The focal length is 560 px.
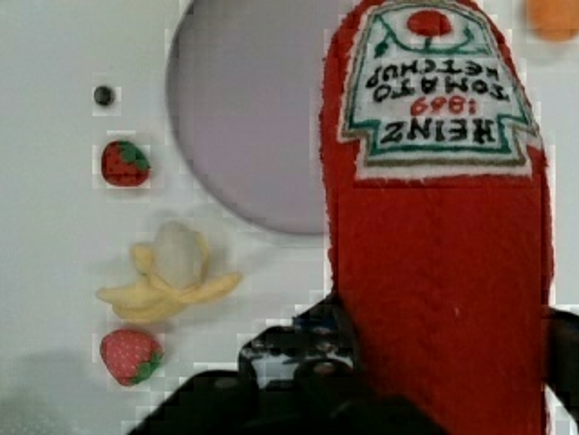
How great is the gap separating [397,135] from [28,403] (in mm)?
497

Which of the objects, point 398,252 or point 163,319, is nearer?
point 398,252

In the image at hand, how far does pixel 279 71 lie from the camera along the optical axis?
1.564ft

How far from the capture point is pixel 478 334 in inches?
5.01

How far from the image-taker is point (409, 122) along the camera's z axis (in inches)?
5.24

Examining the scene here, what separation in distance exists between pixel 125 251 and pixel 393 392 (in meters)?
0.404

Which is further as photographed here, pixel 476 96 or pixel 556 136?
pixel 556 136

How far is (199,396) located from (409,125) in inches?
3.02

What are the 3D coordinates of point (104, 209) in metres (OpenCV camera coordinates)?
(-0.161, -0.007, 0.497)

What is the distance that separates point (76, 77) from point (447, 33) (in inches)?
16.56

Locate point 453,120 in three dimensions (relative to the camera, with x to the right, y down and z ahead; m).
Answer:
(0.039, -0.023, 0.131)

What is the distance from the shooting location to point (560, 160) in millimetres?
476

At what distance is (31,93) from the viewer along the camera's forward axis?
49.2 cm

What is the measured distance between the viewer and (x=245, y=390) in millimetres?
103

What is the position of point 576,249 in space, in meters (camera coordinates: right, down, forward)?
(0.250, 0.028, 0.475)

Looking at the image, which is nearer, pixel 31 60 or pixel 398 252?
pixel 398 252

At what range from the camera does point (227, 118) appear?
48.0 centimetres

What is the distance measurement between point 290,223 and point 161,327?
144mm

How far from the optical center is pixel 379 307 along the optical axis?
0.131 meters

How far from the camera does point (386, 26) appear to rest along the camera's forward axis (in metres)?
0.146

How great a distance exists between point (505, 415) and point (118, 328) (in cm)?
42.5
